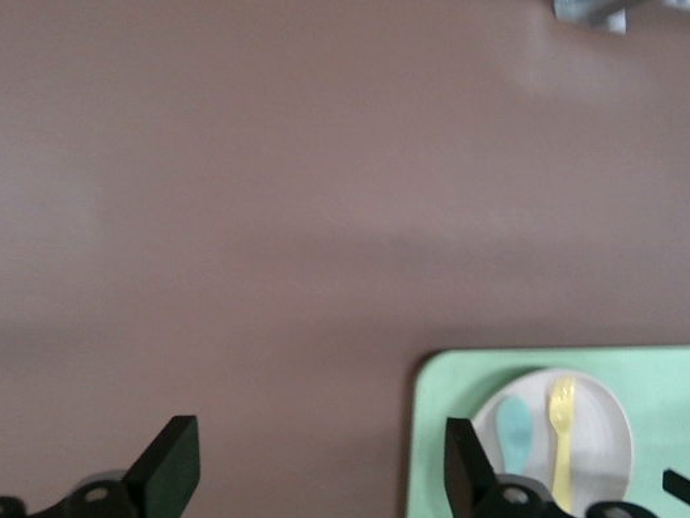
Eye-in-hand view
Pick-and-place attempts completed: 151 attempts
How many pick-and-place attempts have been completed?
A total of 151 attempts have been completed.
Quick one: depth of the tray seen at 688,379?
around 21.4 inches
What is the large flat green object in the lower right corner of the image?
It appears to be a tray or board with a rounded corner.
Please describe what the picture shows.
The picture shows a brownish surface with a light green tray in the lower right holding a pale plate, a yellow fork and a light blue utensil, with black gripper parts along the bottom edge and a partly visible metallic object at the top right.
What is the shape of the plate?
The plate is round.
